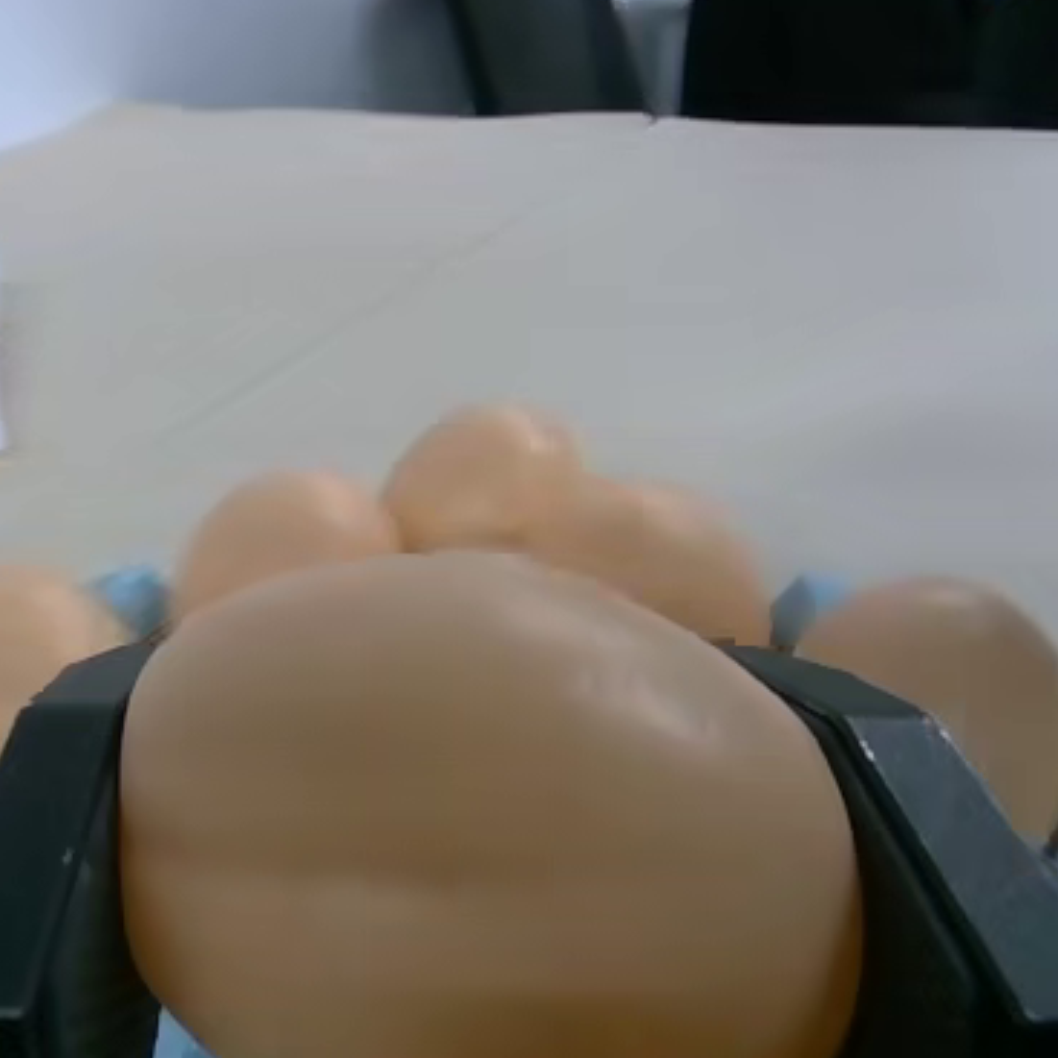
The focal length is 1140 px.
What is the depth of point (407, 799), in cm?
6.7
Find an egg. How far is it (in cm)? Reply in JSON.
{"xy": [491, 874], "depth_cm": 6.6}
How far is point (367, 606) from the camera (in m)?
0.07
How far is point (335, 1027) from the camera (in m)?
0.07
